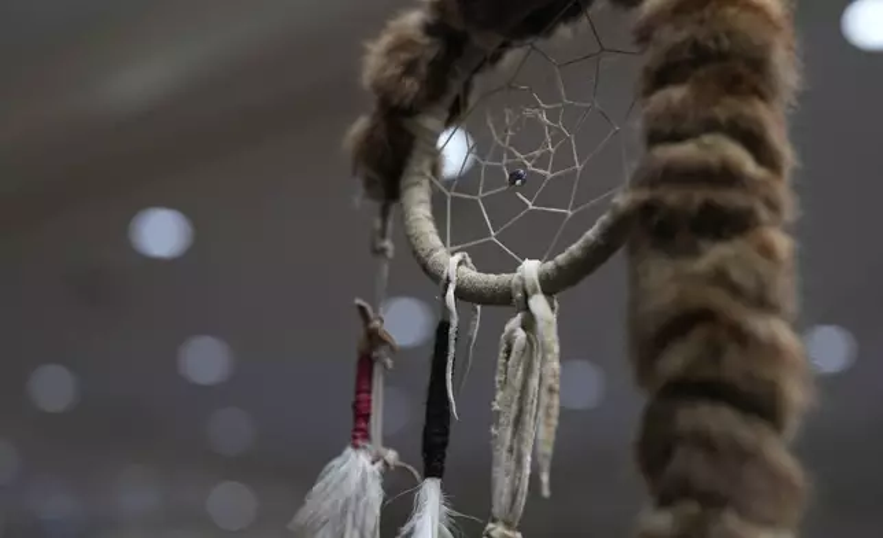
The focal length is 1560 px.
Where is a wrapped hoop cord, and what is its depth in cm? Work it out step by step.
Pixel: (469, 277)
Edge pixels: (403, 190), (587, 275)
Size in the image = √((587 - 403)² + (275 - 190)²) = 203 px
Actual size ≈ 12.0 cm
Depth = focal length × actual size / size in the image = 1560 × 12.0 / 203 = 92.2 cm
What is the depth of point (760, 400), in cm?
80.5
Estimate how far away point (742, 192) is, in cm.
82.2
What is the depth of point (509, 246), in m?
0.953
